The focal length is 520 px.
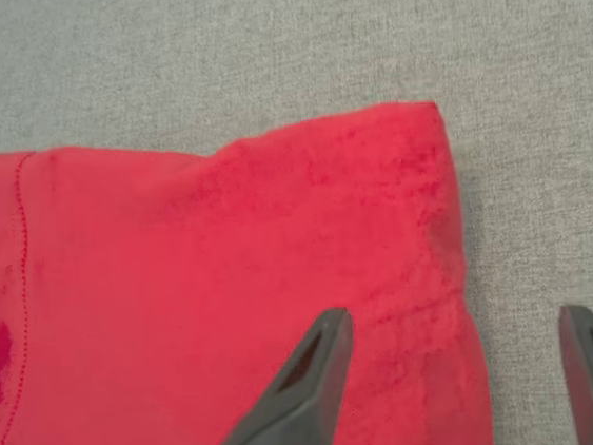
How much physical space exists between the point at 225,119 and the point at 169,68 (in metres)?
0.046

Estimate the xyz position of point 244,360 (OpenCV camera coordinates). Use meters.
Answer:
(-0.017, 0.047, 0.182)

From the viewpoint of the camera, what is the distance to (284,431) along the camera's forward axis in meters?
0.078

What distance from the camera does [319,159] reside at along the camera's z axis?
0.535 feet

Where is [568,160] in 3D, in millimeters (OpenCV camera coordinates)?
(91, -22, 165)

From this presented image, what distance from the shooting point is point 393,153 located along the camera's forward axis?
149 mm

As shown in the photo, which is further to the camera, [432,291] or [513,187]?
[513,187]

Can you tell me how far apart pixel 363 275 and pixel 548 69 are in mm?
100

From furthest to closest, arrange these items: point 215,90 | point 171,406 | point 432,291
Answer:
point 215,90 → point 171,406 → point 432,291

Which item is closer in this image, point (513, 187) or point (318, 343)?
point (318, 343)

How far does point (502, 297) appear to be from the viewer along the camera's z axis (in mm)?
165

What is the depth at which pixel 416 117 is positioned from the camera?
0.147 m

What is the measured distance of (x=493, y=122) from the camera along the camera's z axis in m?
0.181

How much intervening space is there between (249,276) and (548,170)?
4.26 inches

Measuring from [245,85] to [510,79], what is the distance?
0.112 m

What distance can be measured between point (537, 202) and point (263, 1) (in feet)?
0.502

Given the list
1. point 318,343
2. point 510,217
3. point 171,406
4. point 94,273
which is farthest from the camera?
point 94,273

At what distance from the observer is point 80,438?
0.208 m

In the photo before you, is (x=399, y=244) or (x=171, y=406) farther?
(x=171, y=406)

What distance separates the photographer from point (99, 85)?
11.24 inches

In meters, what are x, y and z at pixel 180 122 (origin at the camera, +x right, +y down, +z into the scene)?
(-0.048, -0.043, 0.253)

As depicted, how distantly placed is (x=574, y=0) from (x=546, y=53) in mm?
23

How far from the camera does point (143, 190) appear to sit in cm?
20.9
